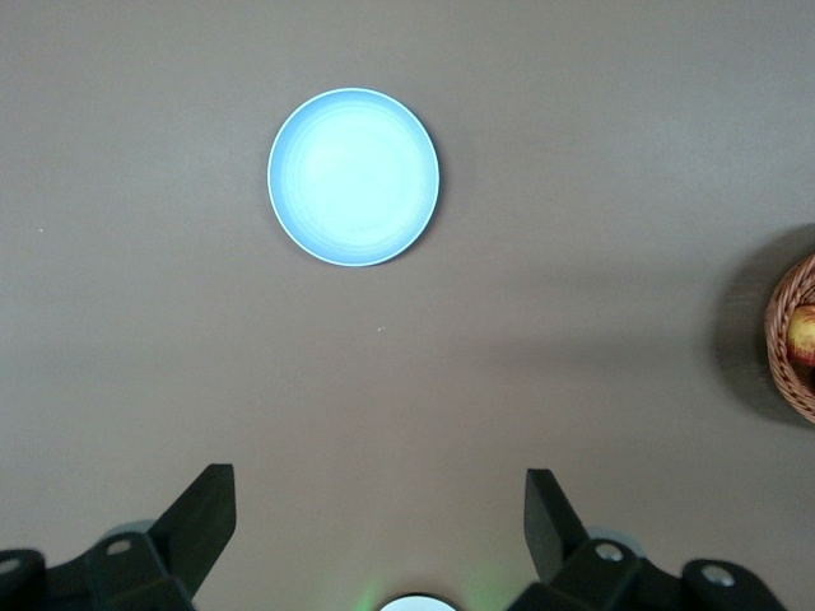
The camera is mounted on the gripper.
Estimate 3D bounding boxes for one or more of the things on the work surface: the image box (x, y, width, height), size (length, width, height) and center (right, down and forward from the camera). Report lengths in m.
- light blue plate: [269, 88, 170, 178]; [0.194, 0.193, 0.019]; [-0.061, -0.148, 0.579] m

